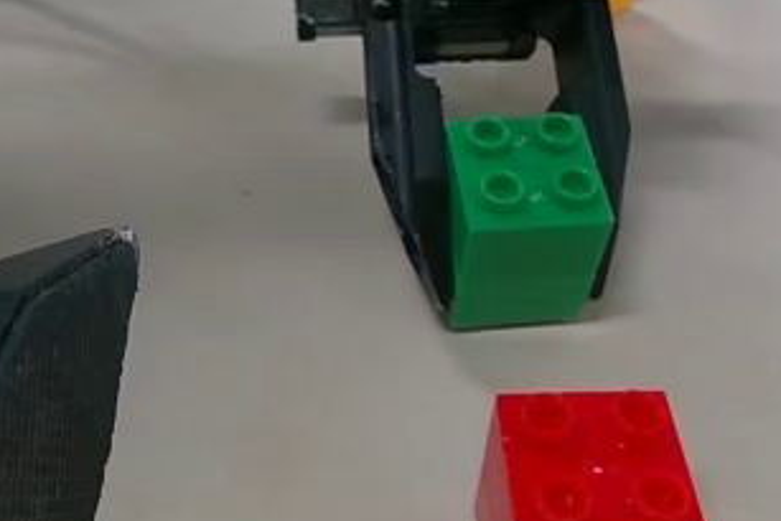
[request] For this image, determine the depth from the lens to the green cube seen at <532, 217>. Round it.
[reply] The green cube seen at <532, 217> is at a depth of 8 inches.
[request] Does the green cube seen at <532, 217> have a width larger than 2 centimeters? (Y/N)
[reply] Y
